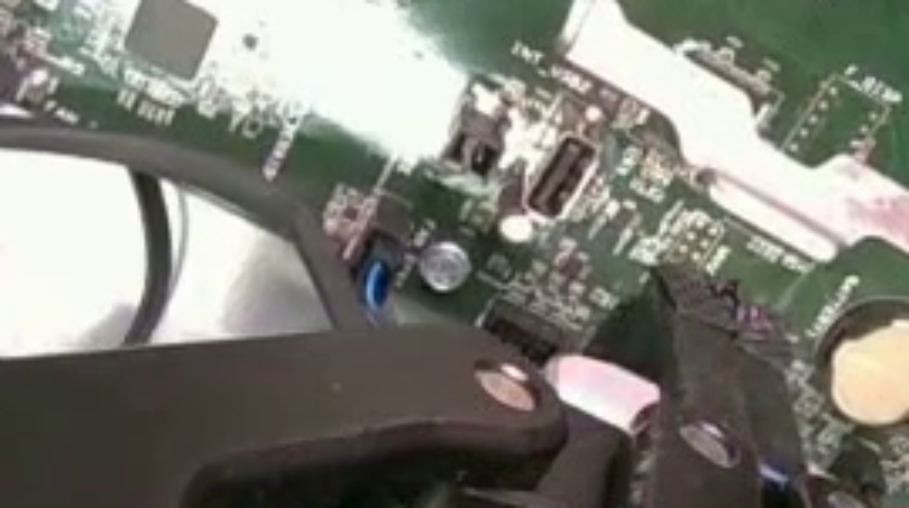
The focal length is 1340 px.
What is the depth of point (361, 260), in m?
0.21
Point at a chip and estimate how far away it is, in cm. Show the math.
Pixel: (173, 31)
Edges: (135, 17), (207, 53)
Apparent size = √((207 - 135)² + (53 - 17)²) = 80 px
Actual size ≈ 1.1 cm
Depth = focal length × actual size / apparent size = 1340 × 1.1 / 80 = 18.4 cm
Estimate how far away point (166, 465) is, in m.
0.08
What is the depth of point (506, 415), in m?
0.11
